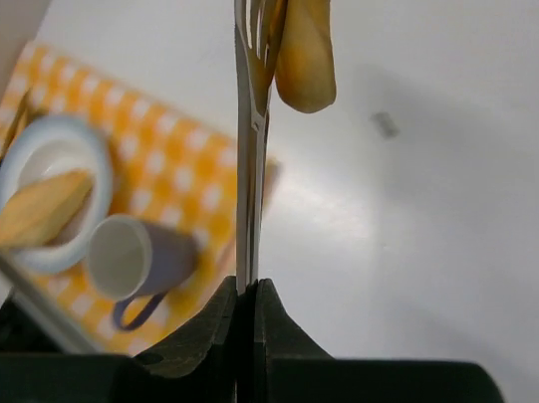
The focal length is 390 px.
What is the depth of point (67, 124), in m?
0.508
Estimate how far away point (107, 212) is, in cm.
47.6
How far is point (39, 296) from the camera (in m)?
0.535
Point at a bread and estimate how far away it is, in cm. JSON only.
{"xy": [35, 214], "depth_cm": 47.9}
